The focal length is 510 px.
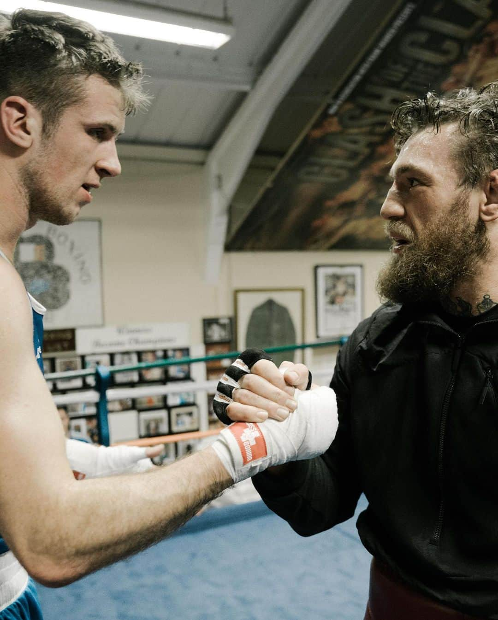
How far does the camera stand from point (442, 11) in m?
3.74

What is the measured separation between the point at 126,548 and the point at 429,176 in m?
0.96

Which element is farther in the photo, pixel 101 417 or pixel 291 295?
pixel 291 295

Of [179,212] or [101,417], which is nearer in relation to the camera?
[101,417]

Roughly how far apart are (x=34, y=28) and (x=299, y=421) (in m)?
0.97

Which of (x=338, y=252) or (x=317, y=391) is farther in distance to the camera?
(x=338, y=252)

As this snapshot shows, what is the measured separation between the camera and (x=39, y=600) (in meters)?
2.05

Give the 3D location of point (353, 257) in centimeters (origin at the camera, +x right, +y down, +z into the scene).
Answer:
(133, -67, 652)

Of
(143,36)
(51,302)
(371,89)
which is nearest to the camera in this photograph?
(143,36)

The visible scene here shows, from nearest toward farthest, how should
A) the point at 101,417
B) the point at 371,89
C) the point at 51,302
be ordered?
the point at 101,417, the point at 371,89, the point at 51,302

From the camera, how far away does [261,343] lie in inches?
233

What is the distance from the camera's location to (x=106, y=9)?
2.92m

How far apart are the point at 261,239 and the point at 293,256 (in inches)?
23.3

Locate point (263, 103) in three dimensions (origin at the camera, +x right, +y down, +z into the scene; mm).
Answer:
(122, -1801, 4453)

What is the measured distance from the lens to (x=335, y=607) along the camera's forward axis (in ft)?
6.61

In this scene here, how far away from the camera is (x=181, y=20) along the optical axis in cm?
314

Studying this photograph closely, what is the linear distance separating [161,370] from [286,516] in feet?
15.0

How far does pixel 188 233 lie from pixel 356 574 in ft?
13.5

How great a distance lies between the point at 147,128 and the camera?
4996mm

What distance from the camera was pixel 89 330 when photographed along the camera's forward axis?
518cm

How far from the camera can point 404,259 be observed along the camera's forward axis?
3.86 ft

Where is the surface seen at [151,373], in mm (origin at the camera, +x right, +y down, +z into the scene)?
(-1062, 696, 5570)

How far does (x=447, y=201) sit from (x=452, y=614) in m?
0.83
